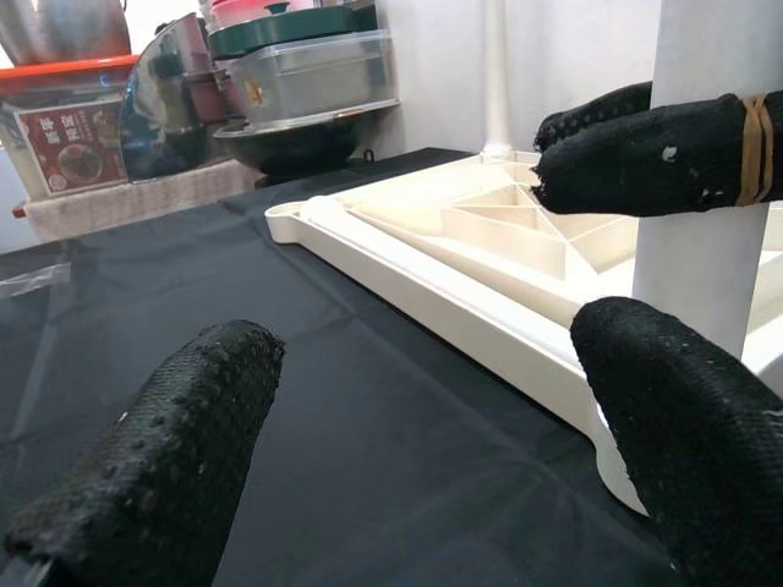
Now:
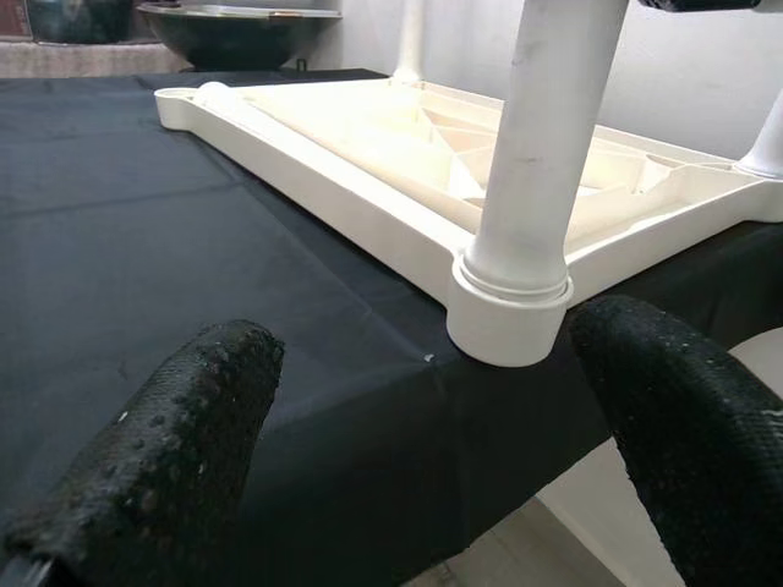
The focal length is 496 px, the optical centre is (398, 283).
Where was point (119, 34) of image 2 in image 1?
[197, 159]
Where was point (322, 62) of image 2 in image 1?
[386, 149]
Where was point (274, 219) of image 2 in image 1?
[406, 357]
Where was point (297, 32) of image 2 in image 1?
[361, 126]
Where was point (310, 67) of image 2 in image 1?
[377, 157]
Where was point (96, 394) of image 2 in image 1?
out of view
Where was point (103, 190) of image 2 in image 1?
hidden
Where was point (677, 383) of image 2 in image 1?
on the gripper
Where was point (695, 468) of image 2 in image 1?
on the gripper
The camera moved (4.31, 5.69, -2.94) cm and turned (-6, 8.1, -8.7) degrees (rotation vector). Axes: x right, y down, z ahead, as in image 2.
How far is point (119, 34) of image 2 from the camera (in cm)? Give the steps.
Same point in image 1: (197, 159)
Lens distortion: small
Without the rotation = (197, 159) rotated by (6, -8.1, 8.7) degrees = (129, 53)
Parallax in y = 53 − 34 = 19 px
Pixels from centre = 53 − 283 = -230 px
Depth = (focal length × move down − pixels from centre × move ahead) ÷ parallax = (496 × 5.69 − (-230) × (-2.94)) ÷ 19 = (2822.24 − 676.2) ÷ 19 = 2146.04 ÷ 19 = 112.9 cm
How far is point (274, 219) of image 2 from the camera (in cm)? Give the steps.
Same point in image 1: (406, 357)
Lens distortion: small
Without the rotation = (406, 357) rotated by (6, -8.1, 8.7) degrees = (329, 300)
Parallax in y = 300 − 219 = 81 px
Pixels from centre = 300 − 283 = 17 px
Depth = (focal length × move down − pixels from centre × move ahead) ÷ parallax = (496 × 5.69 − 17 × (-2.94)) ÷ 81 = (2822.24 − (-49.98)) ÷ 81 = 2872.22 ÷ 81 = 35.5 cm
